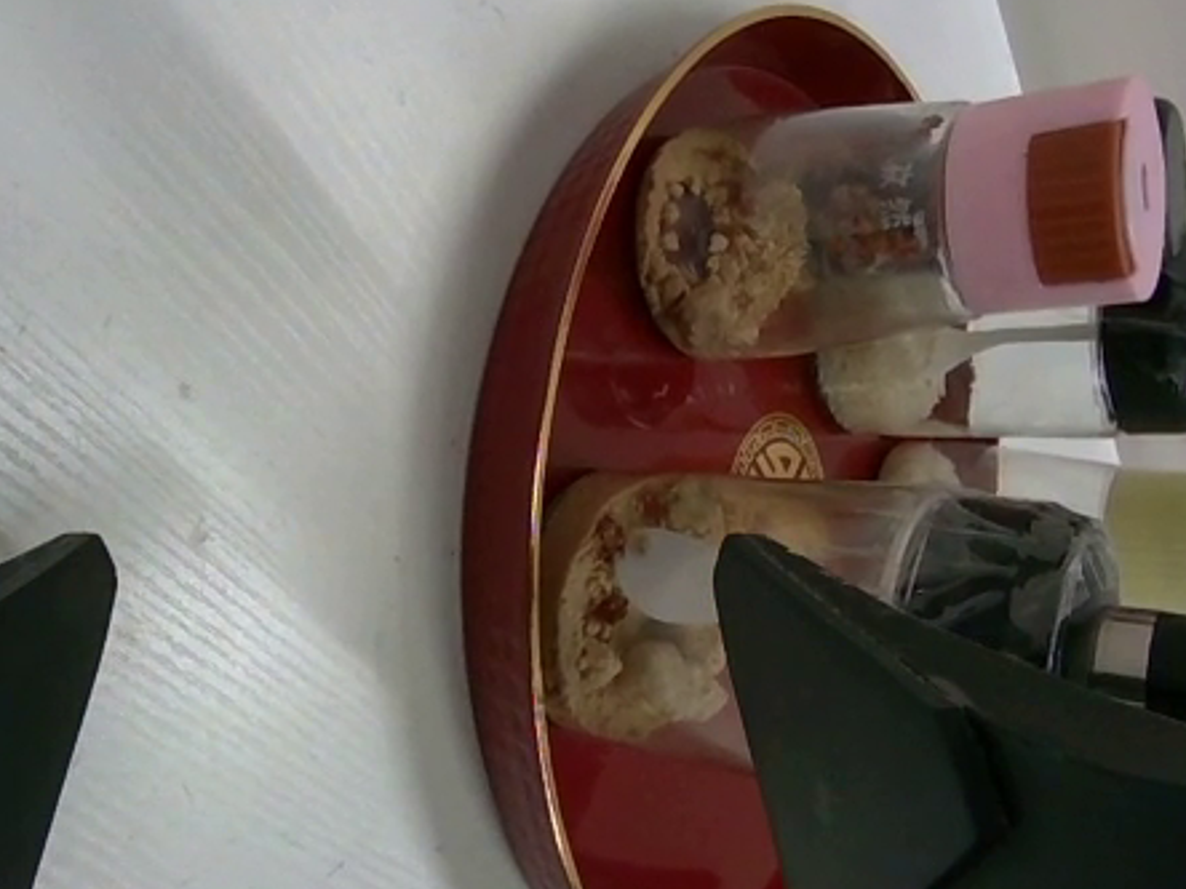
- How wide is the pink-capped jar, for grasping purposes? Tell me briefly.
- Maybe 2.1 in.
